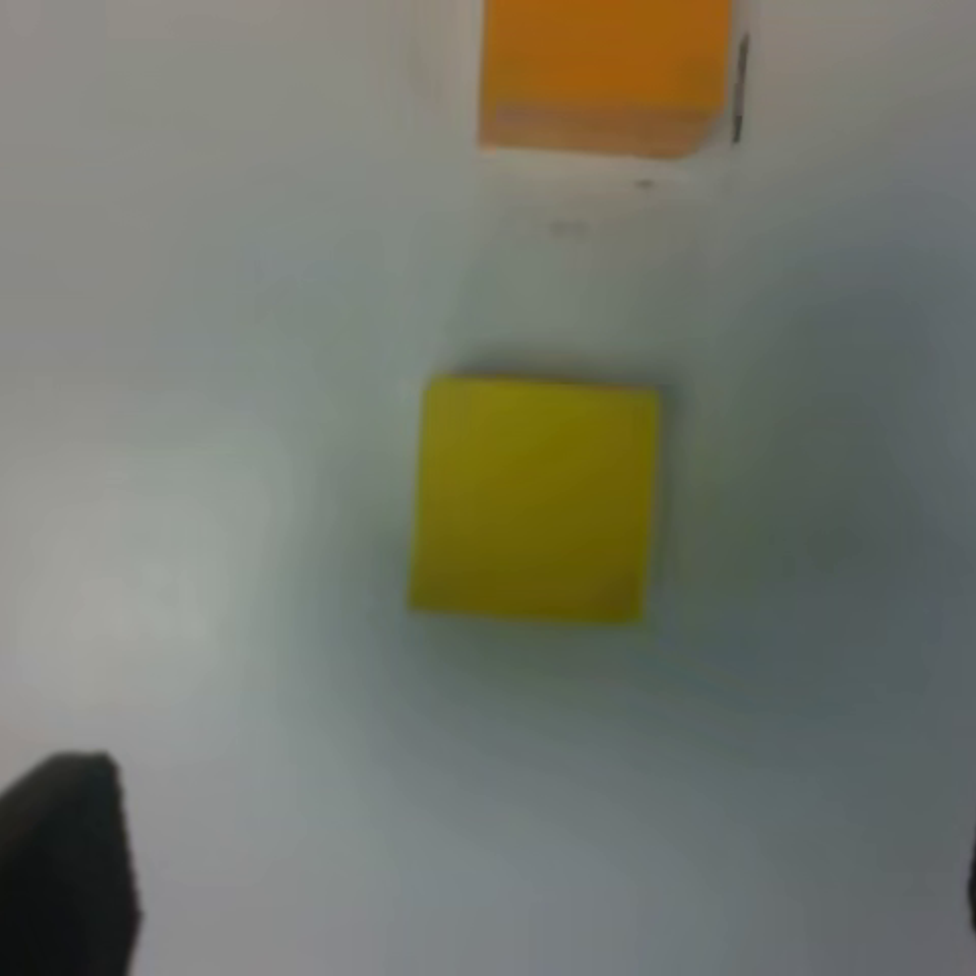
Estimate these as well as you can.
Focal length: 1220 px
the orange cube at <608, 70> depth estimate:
19 centimeters
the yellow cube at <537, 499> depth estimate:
20 centimeters
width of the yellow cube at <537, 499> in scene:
4 centimeters
